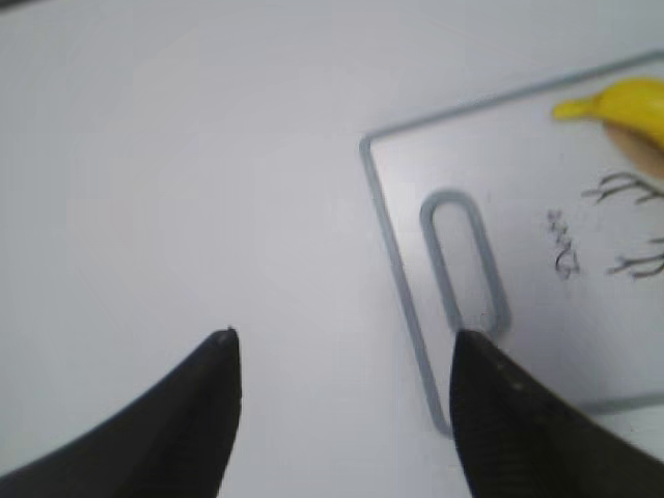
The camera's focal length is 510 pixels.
From the camera's point of view, how much farther is the spot at (x=57, y=45) than the spot at (x=263, y=440)? A rough figure will do. About 66 mm.
how far apart the spot at (x=429, y=18) and the spot at (x=287, y=315)
A rough figure will do. About 242 mm.
How far are the spot at (x=263, y=440) and the spot at (x=423, y=67) from each other? A rough figure will do. About 296 mm.
